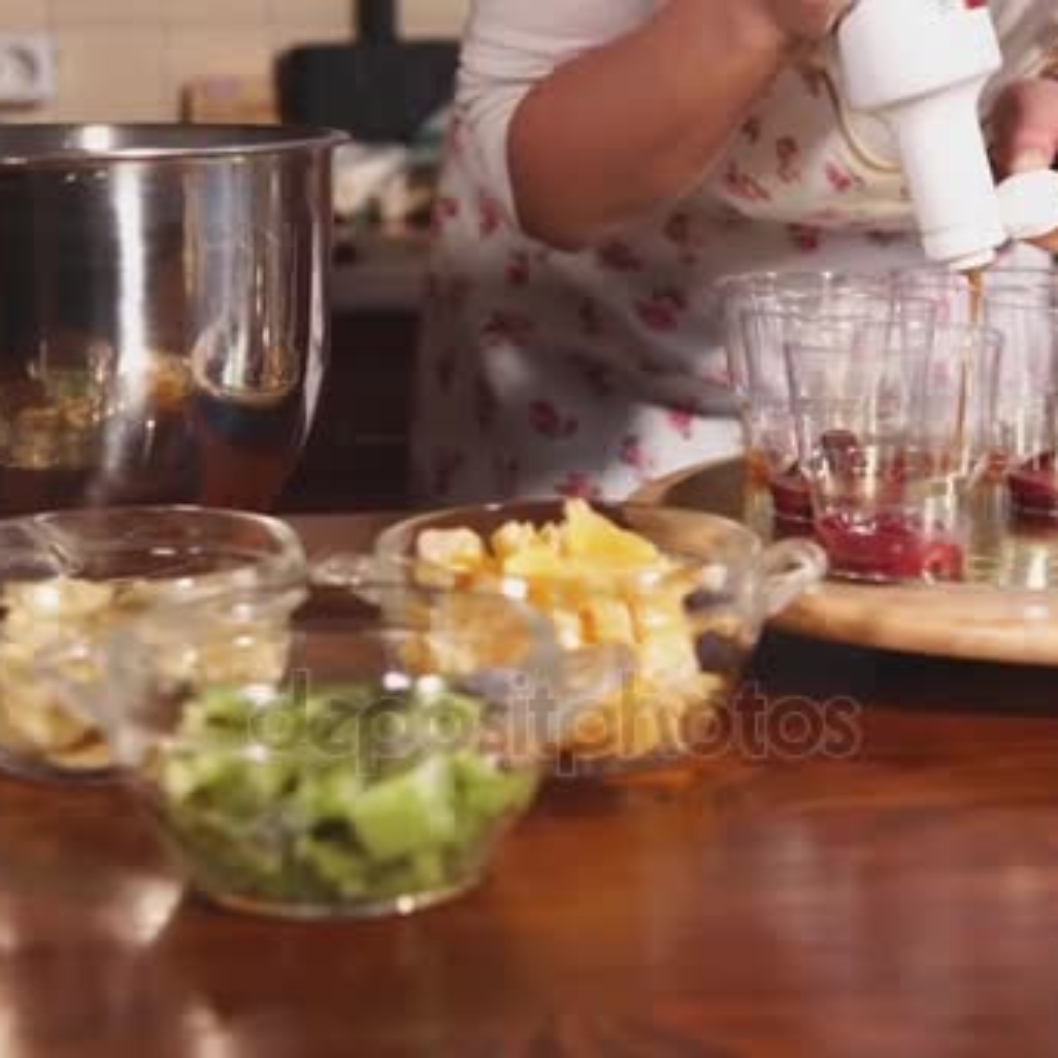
Query: Relative to the camera, is the glass bowl with chopped kiwi at pixel (329, 744) nearer than the stainless steel mixing bowl at pixel (10, 323)?
Result: Yes
Query: Let me check the distance from the glass bowl with sliced banana at pixel (78, 601) to the glass bowl with chopped kiwi at pixel (329, 744). In metres, please. Just the number.
Result: 0.142
Query: Camera distance of the glass bowl with diced mango at pixel (614, 607)? In metres, please. Just the number.
Result: 1.052
Query: Along the viewing direction, how far away is the glass bowl with sliced banana at pixel (78, 601)? In metres, please. Just the number.
Result: 1.070
Query: Compared with the surface at (895, 487), is the surface at (218, 883) closer to the camera?
Result: Yes
